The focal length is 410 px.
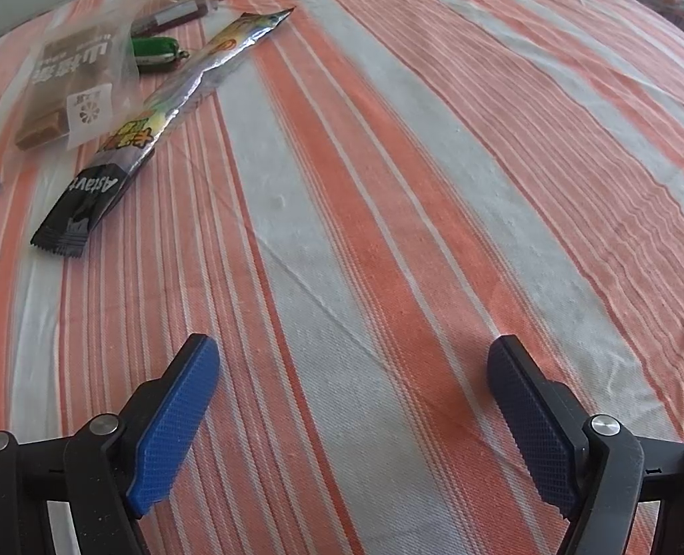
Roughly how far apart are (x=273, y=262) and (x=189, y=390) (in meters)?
0.060

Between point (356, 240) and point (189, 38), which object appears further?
point (189, 38)

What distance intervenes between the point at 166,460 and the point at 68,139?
17.9cm

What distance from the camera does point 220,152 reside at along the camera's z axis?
0.176 m

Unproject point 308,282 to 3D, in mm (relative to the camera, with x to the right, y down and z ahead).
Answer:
(-11, 2, 138)

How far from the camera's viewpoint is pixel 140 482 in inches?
2.49

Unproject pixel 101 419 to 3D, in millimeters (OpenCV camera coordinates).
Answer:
(-50, 31, 72)

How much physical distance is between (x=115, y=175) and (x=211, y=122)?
2.39 inches

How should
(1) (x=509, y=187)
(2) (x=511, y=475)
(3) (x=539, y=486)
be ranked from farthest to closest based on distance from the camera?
1. (1) (x=509, y=187)
2. (2) (x=511, y=475)
3. (3) (x=539, y=486)

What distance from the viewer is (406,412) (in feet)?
0.374

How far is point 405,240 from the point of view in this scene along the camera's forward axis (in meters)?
0.147

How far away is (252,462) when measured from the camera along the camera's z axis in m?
0.107

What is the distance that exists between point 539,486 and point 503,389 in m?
0.032

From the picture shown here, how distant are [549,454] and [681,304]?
11.0 cm

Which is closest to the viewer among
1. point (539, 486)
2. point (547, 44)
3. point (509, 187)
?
point (539, 486)

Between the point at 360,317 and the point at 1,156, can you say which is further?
the point at 1,156

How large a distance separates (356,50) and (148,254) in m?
0.174

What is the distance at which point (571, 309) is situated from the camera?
0.128 m

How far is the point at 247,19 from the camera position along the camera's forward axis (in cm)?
23.3

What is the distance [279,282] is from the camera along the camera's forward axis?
138mm

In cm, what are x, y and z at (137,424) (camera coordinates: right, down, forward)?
(-4.2, 3.1, 7.4)

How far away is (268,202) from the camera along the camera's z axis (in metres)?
0.158

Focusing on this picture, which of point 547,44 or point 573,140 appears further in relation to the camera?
point 547,44
